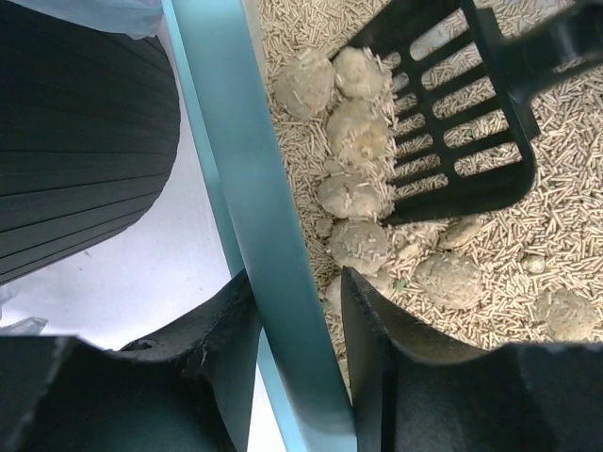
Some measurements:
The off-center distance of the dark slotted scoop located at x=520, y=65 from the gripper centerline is 7.7 cm to the right.
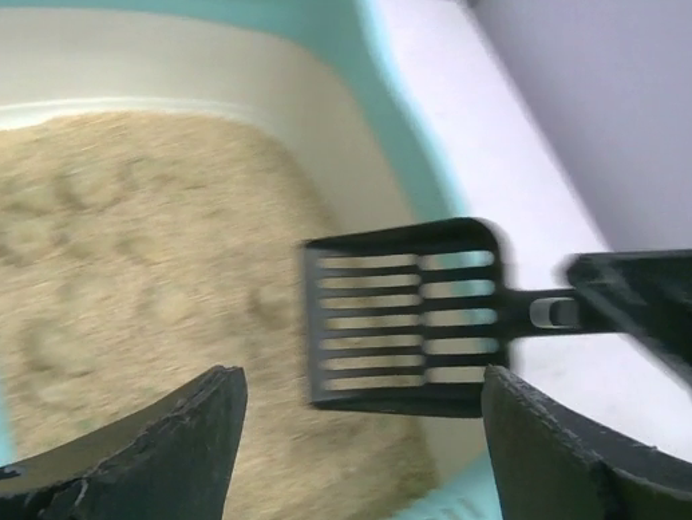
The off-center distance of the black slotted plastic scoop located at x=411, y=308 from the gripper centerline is 2.7 cm to the right.
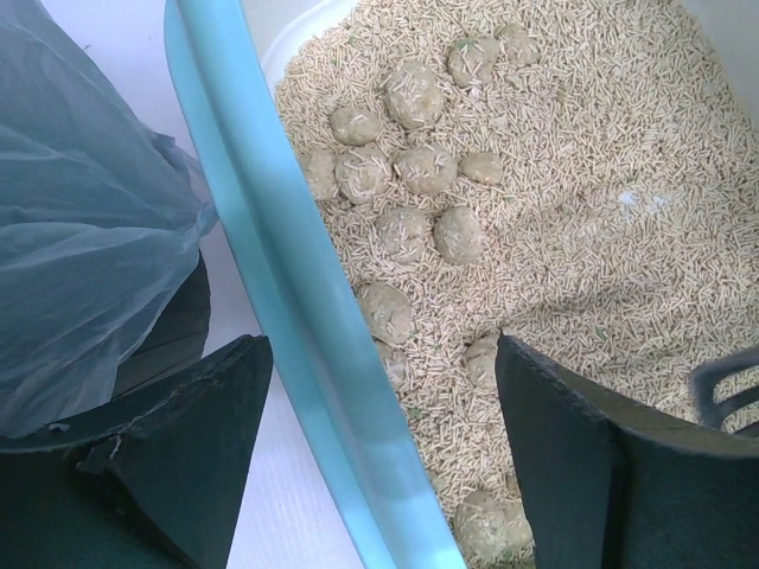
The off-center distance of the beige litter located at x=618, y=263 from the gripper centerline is 14.9 cm to the right.
